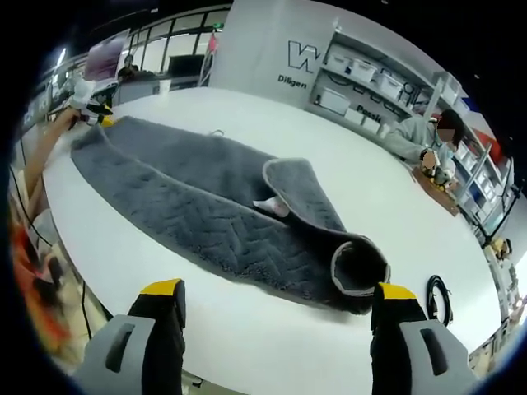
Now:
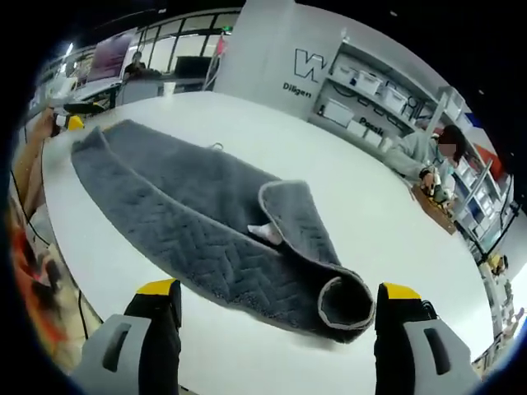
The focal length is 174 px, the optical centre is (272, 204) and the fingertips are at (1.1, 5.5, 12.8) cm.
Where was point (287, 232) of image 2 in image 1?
[293, 204]
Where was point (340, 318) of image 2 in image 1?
[354, 284]
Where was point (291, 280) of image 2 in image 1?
[300, 250]
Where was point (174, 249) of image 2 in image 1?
[180, 225]
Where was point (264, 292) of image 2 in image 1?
[274, 262]
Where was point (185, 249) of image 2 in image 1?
[190, 224]
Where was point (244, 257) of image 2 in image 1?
[251, 230]
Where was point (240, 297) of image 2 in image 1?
[250, 268]
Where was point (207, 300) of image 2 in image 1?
[214, 275]
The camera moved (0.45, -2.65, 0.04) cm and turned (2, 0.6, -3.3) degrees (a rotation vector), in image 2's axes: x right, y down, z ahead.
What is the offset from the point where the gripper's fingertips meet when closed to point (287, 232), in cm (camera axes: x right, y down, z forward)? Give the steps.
Same point in image 1: (293, 204)
Lens distortion: small
Without the rotation = (293, 204) rotated by (-2, -0.6, 3.3) degrees = (291, 211)
Shift in y = 211 − 232 = -21 px
Pixels from centre = 211 − 204 = 7 px
Depth = (focal length × move down − pixels from centre × move ahead) / shift = (174 × (-2.65) − 7 × 0.04) / (-21) = (-461.1 − 0.28) / (-21) = -461.38 / (-21) = 22.0 cm
Right of the camera ≈ 1.9 cm
Down from the camera ≈ 3.7 cm
Offset = (right, down, depth) − fingertips = (1.9, 3.7, 22.0) − (1.1, 5.5, 12.8) = (0.8, -1.8, 9.2) cm
Between the fingers? no
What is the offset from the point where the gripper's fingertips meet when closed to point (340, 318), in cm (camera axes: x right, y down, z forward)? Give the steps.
Same point in image 1: (354, 284)
Lens distortion: too large to triangulate
Depth by eye ≈ 13.3 cm
Right of the camera ≈ 6.6 cm
Down from the camera ≈ 11.1 cm
Offset = (right, down, depth) − fingertips = (6.6, 11.1, 13.3) − (1.1, 5.5, 12.8) = (5.5, 5.6, 0.5) cm
Between the fingers? no
